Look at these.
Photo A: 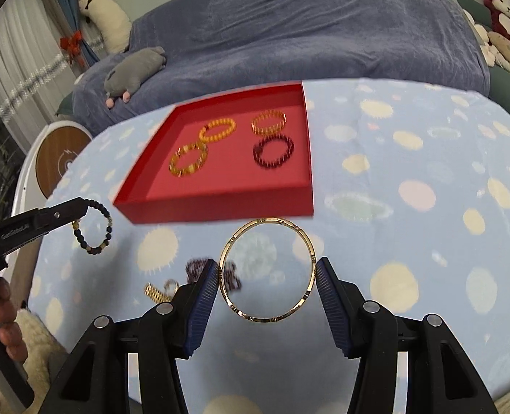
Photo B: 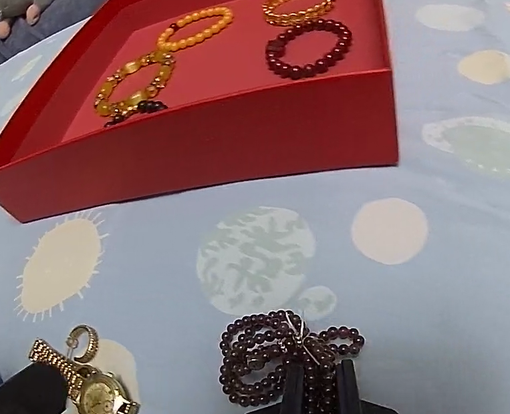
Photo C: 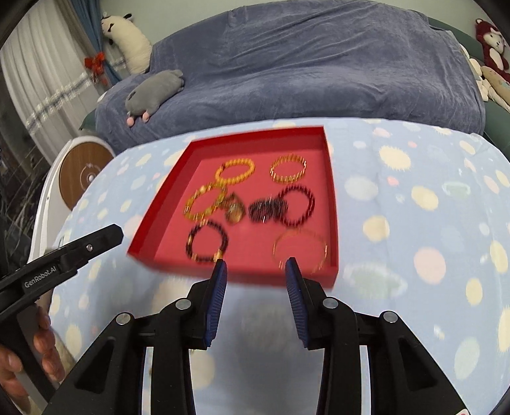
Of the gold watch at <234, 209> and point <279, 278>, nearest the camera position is point <279, 278>.
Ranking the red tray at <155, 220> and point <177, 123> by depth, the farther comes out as point <177, 123>.
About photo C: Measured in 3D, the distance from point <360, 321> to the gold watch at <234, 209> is 228 mm.
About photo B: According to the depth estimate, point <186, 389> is 141 mm from the camera.
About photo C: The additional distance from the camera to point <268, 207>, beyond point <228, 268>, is 93 mm.
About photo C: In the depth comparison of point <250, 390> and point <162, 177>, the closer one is point <250, 390>.
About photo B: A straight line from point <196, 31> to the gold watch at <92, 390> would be 286 mm long.
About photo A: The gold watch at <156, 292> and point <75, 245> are 223 mm apart.
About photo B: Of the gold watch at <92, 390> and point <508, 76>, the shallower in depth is the gold watch at <92, 390>.
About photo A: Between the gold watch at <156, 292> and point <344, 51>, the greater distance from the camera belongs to point <344, 51>.
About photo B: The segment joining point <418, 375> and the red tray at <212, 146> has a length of 122 mm.
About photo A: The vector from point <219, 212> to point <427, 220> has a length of 218 mm.
